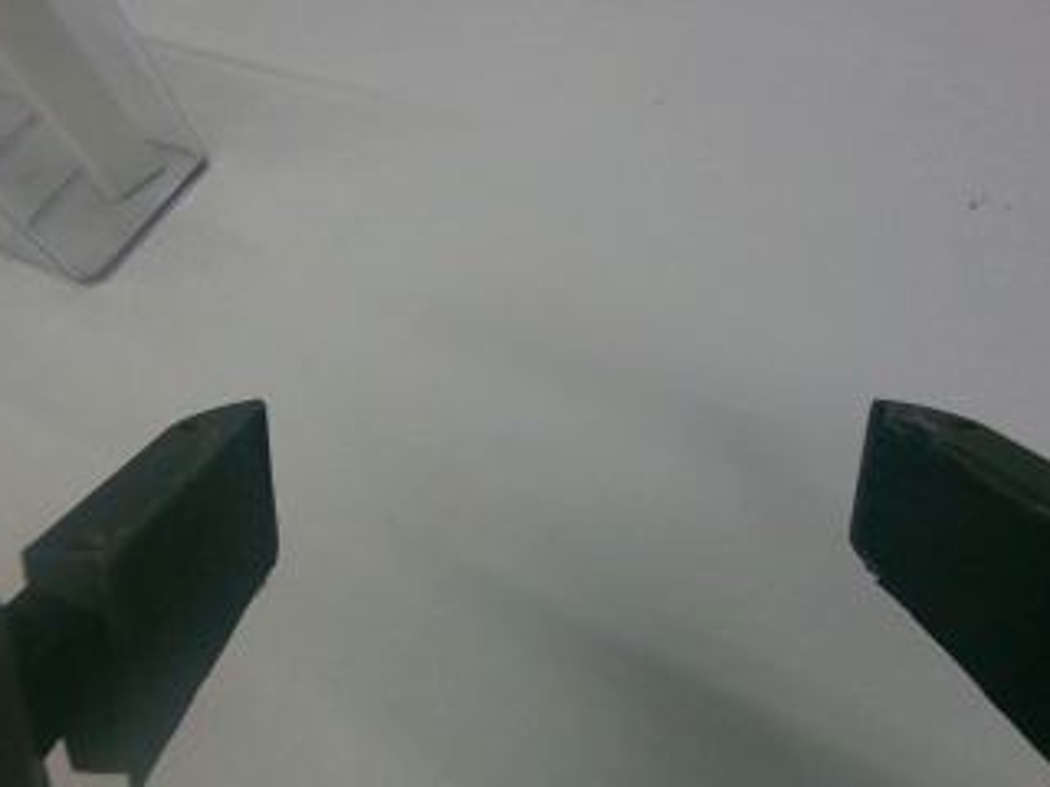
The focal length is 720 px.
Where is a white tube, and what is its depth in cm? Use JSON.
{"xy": [14, 44], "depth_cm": 17.8}
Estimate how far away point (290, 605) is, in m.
0.153
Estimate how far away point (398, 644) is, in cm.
14.5
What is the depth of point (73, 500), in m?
0.174
